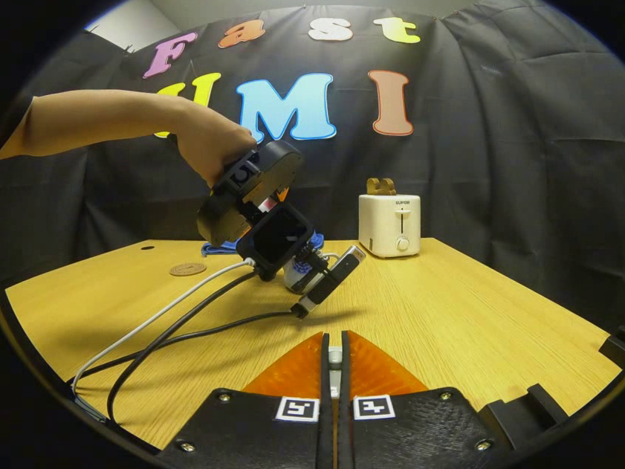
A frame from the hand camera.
Of the spot at [174, 203] and the spot at [240, 94], the more distant from the viewpoint is the spot at [174, 203].
Straight-line distance, the spot at [160, 359] to the spot at [301, 331]: 0.182 m.
In camera coordinates, the spot at [422, 336] has a depth of 0.232 m.
